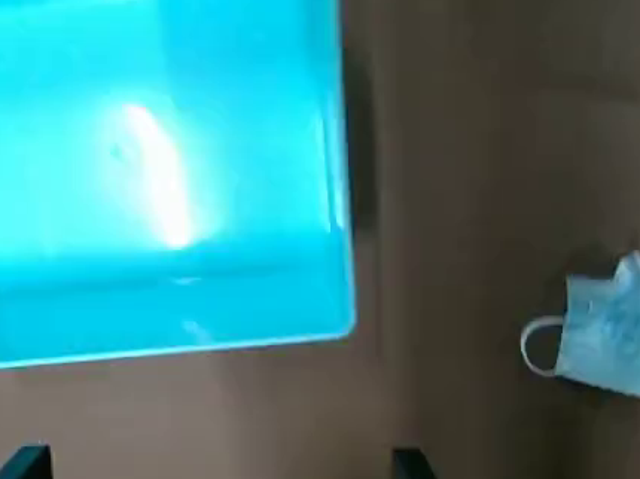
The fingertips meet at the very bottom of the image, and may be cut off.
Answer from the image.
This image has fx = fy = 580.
how much left or right till im lined up with the blue box @ x=76, y=156

Left by 5.3 inches

Along the gripper's axis, how far is the blue box @ x=76, y=156 ahead of the jaws?

~11.7 inches

In the wrist-mounted camera's picture, how far above or below the tool's aim does the blue box @ x=76, y=156 appear?

Up by 3.9 inches

